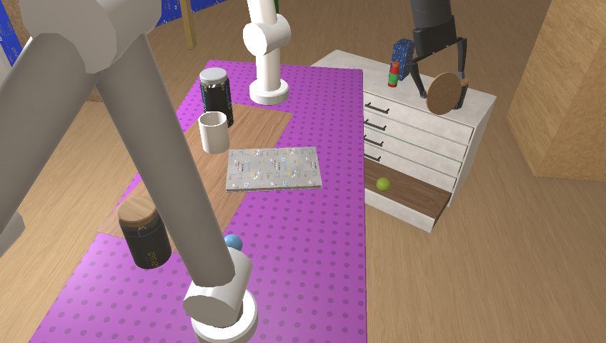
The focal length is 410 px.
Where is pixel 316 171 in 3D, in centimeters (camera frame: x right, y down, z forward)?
(3.3, -0.1, 96.0)

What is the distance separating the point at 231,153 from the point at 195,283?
483 mm

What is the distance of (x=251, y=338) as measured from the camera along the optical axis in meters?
0.655

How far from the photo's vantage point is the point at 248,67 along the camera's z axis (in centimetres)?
138.6

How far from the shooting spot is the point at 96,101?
8.593ft

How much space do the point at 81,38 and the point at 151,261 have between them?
49.0cm

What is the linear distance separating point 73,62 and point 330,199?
2.073 feet

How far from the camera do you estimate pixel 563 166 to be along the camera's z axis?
6.783 ft

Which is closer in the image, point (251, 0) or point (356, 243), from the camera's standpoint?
point (356, 243)

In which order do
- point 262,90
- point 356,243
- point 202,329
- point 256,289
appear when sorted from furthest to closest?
point 262,90, point 356,243, point 256,289, point 202,329

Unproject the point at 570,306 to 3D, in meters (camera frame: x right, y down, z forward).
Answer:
(1.010, 0.511, 1.550)

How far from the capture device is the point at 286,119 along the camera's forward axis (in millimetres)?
1143

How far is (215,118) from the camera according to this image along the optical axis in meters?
1.026

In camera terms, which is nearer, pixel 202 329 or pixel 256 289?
pixel 202 329

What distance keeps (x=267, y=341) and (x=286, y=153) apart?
0.474 m

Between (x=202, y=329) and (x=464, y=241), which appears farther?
(x=464, y=241)

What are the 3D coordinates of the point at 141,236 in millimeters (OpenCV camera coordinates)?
(-271, 108, 689)

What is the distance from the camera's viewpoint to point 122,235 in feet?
2.667

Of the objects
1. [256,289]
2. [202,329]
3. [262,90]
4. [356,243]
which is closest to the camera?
[202,329]

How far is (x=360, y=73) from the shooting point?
4.488 feet

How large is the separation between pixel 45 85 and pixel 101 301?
48.3 centimetres

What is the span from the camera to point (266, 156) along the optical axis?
100.0cm

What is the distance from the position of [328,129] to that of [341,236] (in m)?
0.378
